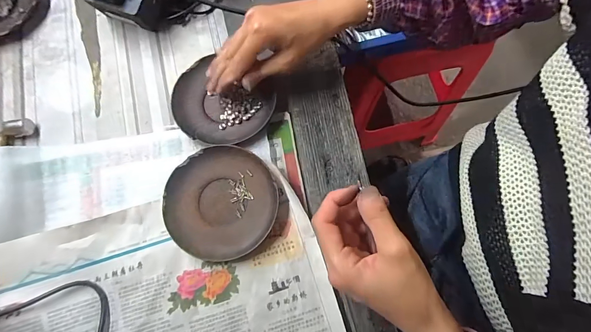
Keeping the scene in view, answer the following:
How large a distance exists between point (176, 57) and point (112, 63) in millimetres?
76

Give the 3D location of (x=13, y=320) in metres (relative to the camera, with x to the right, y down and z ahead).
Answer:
(-0.266, 0.146, 0.304)

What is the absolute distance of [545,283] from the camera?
0.301 meters

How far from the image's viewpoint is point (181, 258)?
0.336 metres

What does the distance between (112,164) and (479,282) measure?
43.3cm

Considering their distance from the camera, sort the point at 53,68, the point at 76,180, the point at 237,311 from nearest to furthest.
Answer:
the point at 237,311 → the point at 76,180 → the point at 53,68

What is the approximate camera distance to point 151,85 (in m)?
0.394

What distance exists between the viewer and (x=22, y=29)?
403 millimetres

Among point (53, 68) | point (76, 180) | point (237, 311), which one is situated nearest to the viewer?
point (237, 311)

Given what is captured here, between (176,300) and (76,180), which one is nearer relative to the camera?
(176,300)

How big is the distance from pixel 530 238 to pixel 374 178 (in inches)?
10.25

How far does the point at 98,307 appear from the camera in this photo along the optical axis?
320 millimetres

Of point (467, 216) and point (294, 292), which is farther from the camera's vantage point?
point (467, 216)

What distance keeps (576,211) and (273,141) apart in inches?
11.38

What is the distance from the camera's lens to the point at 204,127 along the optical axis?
36.9cm

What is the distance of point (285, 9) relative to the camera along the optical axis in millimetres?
321

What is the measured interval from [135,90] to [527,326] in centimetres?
49.4

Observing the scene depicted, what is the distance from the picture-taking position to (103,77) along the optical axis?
0.394 metres

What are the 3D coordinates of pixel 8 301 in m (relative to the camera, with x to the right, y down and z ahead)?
(-0.273, 0.129, 0.307)

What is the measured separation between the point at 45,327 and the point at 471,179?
48.2cm

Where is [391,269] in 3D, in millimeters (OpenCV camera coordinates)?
(68, 73, 228)

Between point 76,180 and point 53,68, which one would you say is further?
point 53,68

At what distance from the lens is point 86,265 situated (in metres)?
0.328
